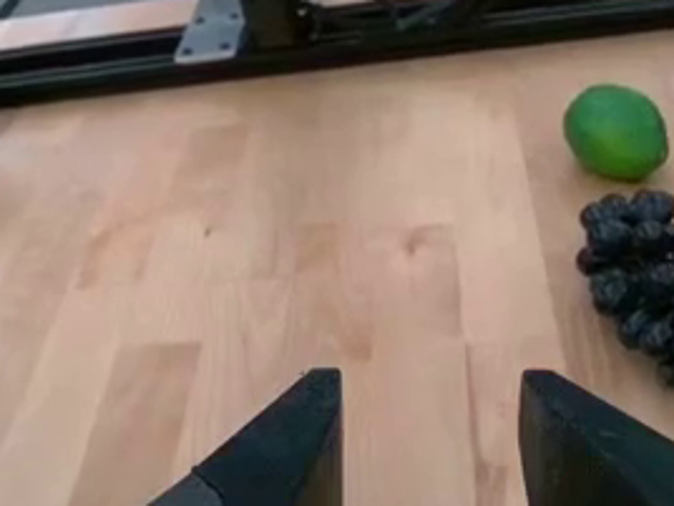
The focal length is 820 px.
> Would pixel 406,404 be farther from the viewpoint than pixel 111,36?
No
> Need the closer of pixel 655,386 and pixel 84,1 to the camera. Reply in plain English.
Of pixel 655,386 and pixel 84,1, nearest the camera position is pixel 655,386.
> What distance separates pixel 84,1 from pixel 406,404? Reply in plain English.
The distance separating pixel 84,1 and pixel 406,404 is roughly 318.6 centimetres.
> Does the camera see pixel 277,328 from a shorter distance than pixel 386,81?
Yes
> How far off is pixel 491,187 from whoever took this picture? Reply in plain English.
Relative to the camera, pixel 491,187 sits at a depth of 50.7 centimetres.
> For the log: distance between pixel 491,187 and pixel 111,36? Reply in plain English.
The vector from pixel 491,187 to pixel 111,36 has a length of 39.5 centimetres.
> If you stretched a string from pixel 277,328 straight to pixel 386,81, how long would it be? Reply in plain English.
The distance separating pixel 277,328 and pixel 386,81 is roughly 26.4 centimetres.
